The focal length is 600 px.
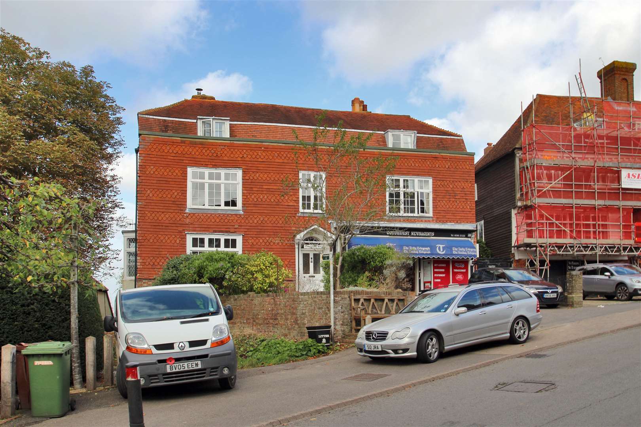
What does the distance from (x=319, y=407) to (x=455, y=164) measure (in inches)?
872

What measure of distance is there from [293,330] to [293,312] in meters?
0.53

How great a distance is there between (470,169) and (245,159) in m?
11.0

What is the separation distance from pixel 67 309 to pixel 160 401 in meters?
3.38

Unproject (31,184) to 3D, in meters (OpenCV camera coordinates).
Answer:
(-4.98, -0.50, 10.33)

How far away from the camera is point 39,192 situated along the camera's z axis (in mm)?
9430

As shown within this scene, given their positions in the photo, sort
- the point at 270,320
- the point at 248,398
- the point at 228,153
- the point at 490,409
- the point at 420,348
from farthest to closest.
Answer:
the point at 228,153, the point at 270,320, the point at 420,348, the point at 248,398, the point at 490,409

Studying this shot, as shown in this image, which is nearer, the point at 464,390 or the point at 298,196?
the point at 464,390

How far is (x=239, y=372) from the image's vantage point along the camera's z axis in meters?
12.8

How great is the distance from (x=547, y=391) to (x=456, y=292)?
14.6 feet

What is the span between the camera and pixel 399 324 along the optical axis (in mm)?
12250

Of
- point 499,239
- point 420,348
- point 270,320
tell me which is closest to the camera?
point 420,348

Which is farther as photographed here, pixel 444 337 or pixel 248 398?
pixel 444 337

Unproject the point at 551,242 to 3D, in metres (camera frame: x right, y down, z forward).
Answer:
(12.16, 1.55, 31.52)

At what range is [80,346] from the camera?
12258mm

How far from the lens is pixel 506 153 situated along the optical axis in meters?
34.2

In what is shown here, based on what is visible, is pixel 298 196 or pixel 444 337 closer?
pixel 444 337

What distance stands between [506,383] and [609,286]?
1703 centimetres

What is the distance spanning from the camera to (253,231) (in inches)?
1036

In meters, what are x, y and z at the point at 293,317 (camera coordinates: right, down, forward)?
(-0.80, 3.08, 17.75)

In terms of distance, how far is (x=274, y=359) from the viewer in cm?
1473

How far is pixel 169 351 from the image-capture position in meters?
9.78

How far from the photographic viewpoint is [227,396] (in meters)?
10.0
